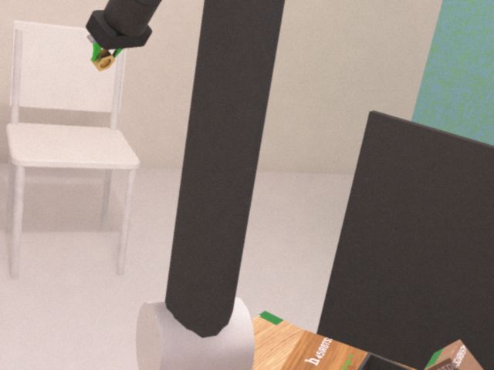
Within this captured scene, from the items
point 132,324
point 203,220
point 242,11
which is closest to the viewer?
point 242,11

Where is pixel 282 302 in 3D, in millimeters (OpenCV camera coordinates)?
(137, 450, 2529)

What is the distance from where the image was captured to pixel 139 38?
1025 mm

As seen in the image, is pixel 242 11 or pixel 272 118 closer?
pixel 242 11

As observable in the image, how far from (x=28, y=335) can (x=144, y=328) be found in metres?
1.562

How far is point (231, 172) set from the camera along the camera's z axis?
573 millimetres

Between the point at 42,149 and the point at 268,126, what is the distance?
1785 mm

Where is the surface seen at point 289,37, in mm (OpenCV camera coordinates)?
(236, -829, 3707)

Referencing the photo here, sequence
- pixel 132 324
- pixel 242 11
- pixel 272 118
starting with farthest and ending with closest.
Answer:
pixel 272 118, pixel 132 324, pixel 242 11

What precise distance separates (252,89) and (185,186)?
0.107 metres

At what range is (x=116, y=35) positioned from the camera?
983 mm

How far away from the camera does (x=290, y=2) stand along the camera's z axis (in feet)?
11.917

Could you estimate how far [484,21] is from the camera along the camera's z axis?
8.227 feet

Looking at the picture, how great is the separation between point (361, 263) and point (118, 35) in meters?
0.610

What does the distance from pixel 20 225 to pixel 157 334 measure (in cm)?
182.3

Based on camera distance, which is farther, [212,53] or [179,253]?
[179,253]

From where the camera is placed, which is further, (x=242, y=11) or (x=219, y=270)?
(x=219, y=270)

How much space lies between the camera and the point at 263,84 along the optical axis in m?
0.560

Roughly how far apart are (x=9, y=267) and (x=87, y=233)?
1.407 ft

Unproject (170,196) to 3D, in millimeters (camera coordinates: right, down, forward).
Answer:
(-390, 57, 3353)

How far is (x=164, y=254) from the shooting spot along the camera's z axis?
8.976ft

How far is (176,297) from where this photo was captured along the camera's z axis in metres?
0.617

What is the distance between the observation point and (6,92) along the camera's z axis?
10.711 feet
